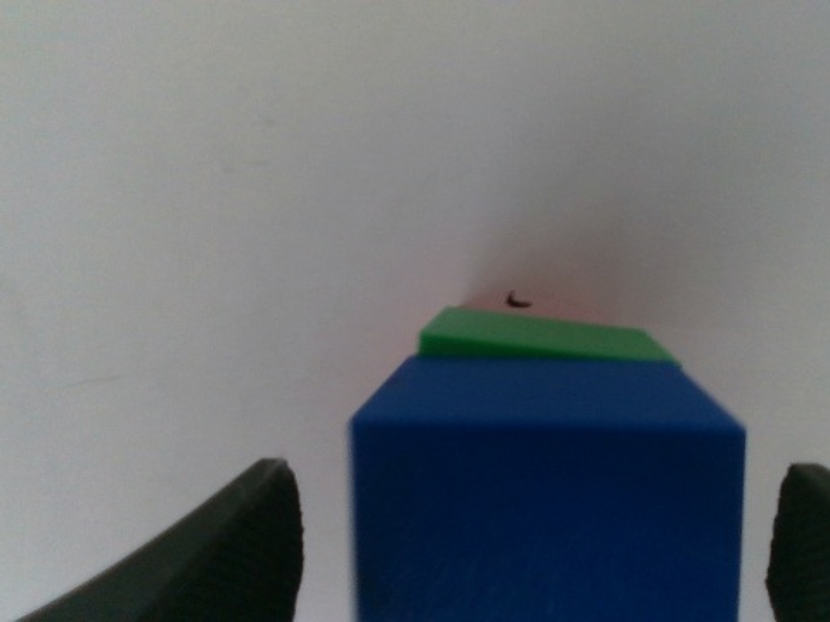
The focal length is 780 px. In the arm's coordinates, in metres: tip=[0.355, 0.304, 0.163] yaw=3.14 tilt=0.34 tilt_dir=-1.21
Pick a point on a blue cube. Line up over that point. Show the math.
Blue cube: at (549, 503)
Going straight down, the gripper lands at: (537, 512)
Error right in the picture ~ 0.002 m
Error up in the picture ~ 0.002 m
Picture right, in the arm's axes = (cos(yaw), sin(yaw)) = (cos(3.14), sin(3.14)) = (-1.000, 0.002)
Picture up, in the arm's axes = (-sin(yaw), cos(yaw)) = (-0.002, -1.000)
Move = error right * picture right + error up * picture up = 0.002 * (-1.000, 0.002) + 0.002 * (-0.002, -1.000) = (-0.002, -0.002) m
Goal = tip + move = (0.355, 0.304) + (-0.002, -0.002) = (0.353, 0.302) m
Length of the move = sqrt((-0.002)**2 + (-0.002)**2) = 0.003 m
Lined up before moving (within 0.02 m)? 0.003 < 0.02, so yes
